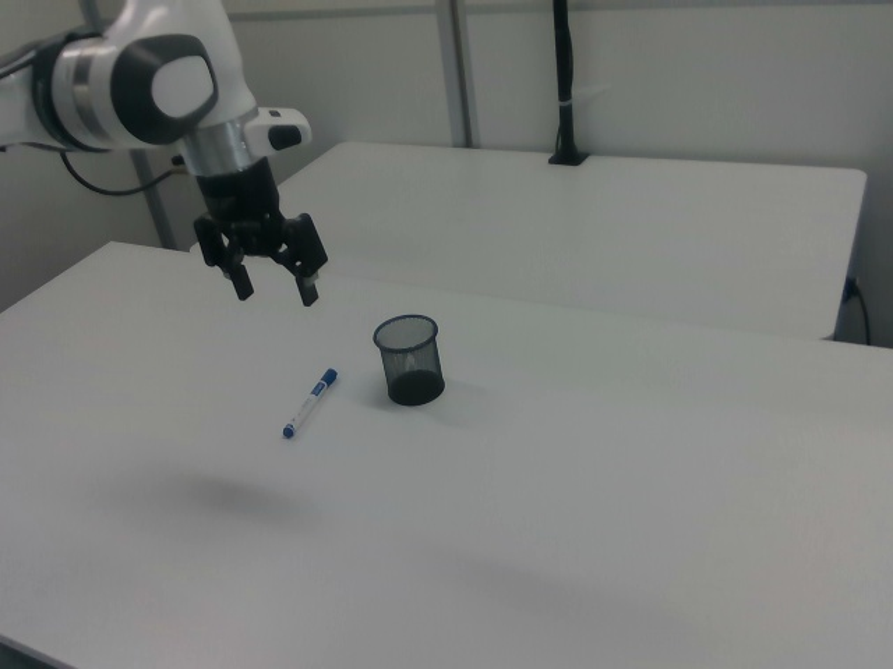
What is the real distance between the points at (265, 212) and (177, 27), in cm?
19.9
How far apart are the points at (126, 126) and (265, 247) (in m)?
0.213
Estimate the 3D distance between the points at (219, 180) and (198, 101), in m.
0.115
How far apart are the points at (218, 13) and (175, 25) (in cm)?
5.3
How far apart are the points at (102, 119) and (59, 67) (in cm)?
6.5
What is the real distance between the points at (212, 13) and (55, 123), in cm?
17.3
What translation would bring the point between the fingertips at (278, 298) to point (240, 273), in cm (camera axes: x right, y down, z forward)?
-4.4, -2.9, 0.5
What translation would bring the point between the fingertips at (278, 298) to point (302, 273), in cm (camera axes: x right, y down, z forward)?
3.7, -2.4, -5.6
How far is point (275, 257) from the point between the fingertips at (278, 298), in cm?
7.5
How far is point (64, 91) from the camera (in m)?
0.728
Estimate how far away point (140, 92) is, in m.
0.710
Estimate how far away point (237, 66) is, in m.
0.814
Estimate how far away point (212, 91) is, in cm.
77.0
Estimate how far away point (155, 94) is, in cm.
71.7
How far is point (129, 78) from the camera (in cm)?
70.6
